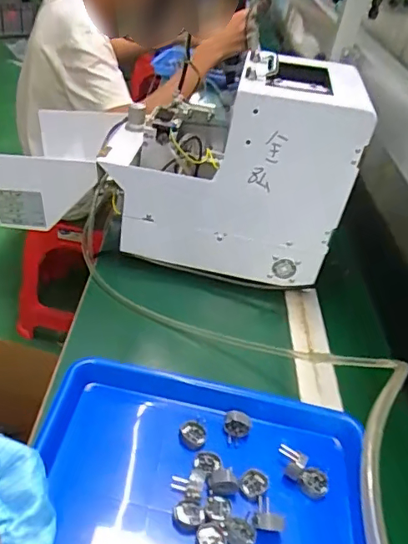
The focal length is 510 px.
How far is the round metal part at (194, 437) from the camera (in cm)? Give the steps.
Edges: (192, 420), (192, 451)
Real size ≈ 3.3 cm
Apparent size = 451 − 420 = 31 px
Depth = focal length × real size / apparent size = 510 × 3.3 / 31 = 54.3 cm
